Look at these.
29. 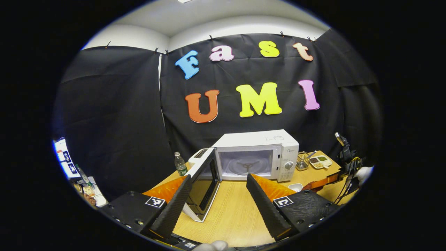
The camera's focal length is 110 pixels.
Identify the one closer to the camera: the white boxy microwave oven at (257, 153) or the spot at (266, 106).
the white boxy microwave oven at (257, 153)
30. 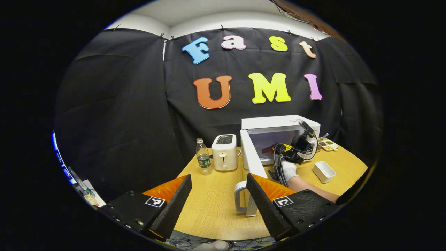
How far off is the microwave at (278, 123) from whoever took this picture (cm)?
~50.5 cm
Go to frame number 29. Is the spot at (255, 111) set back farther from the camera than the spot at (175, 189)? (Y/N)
Y
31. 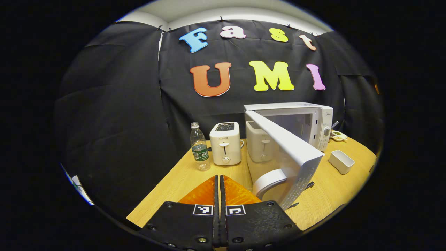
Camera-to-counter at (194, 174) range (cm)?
~38.7 cm
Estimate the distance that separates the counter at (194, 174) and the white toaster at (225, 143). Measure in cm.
~18.3 cm
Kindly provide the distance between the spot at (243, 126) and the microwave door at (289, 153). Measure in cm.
~68.0 cm
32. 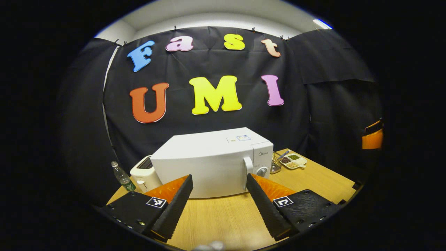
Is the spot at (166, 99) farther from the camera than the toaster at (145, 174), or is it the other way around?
the spot at (166, 99)
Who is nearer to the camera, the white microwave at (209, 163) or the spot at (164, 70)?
the white microwave at (209, 163)
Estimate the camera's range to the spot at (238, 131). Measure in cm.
~49.9 cm
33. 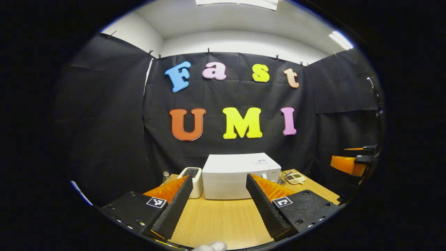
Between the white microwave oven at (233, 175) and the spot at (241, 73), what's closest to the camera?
the white microwave oven at (233, 175)
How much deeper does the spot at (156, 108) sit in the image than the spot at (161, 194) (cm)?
~73.4 cm
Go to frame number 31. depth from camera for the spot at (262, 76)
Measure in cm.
~71.1 cm
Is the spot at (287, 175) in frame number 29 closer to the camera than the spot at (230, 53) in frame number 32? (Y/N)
Y
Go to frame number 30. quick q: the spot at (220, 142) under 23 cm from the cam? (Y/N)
N
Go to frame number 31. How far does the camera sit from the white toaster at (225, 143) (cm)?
~40.0 cm
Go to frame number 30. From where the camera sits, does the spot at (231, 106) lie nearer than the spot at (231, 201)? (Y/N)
N
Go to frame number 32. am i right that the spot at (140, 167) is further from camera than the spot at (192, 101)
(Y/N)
N
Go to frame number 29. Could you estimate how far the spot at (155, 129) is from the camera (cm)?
~84.9 cm
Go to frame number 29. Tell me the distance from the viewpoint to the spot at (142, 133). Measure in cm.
~74.9 cm
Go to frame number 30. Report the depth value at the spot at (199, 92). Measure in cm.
~82.4 cm
